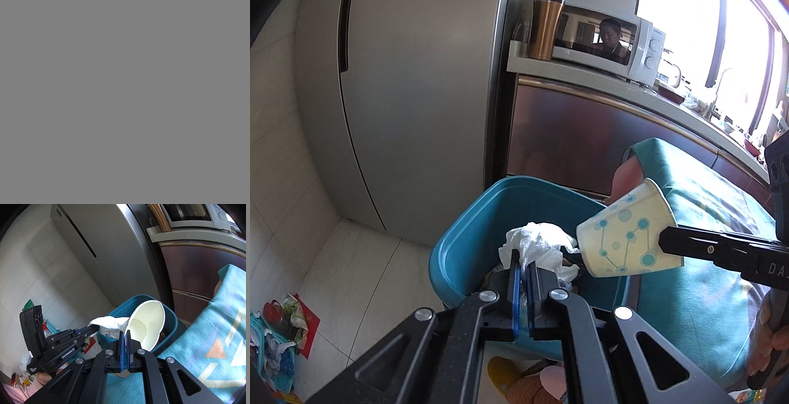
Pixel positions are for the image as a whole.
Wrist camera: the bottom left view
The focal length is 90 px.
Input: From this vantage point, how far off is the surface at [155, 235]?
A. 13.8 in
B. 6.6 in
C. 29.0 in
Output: A.
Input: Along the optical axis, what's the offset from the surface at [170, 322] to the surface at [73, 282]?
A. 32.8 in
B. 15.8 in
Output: A.
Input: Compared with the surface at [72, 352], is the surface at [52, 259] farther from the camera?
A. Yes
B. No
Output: A.
